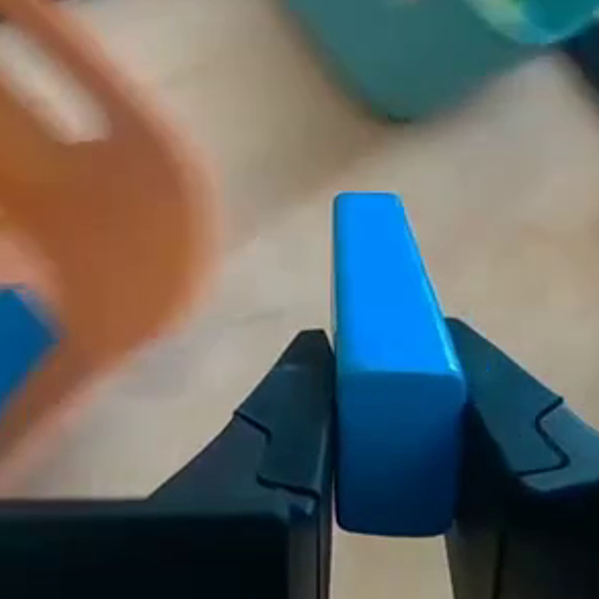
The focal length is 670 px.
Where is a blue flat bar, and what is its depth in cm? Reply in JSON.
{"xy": [392, 318], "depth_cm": 8.8}
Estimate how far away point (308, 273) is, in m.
0.360
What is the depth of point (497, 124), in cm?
48.7
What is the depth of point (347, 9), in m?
0.382
